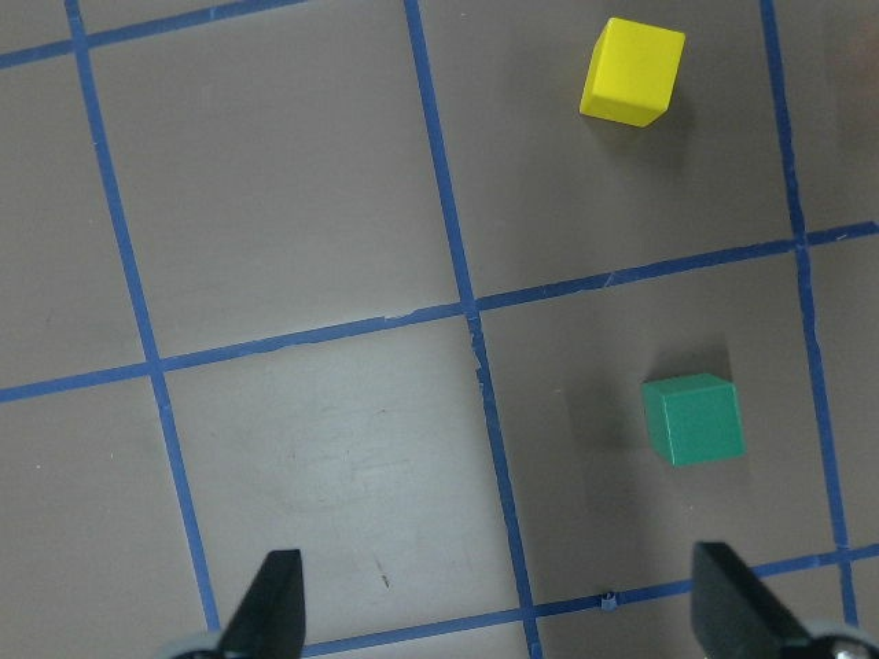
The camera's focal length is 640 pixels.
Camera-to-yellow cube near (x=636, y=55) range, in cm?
39.8 cm
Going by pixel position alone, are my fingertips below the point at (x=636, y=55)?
yep
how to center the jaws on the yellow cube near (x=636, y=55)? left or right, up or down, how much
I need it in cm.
right by 10.6 cm, then up by 20.2 cm
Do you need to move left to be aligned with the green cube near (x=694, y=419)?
nope
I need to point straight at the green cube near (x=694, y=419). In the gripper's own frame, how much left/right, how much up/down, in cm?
right by 15.2 cm, then down by 3.0 cm
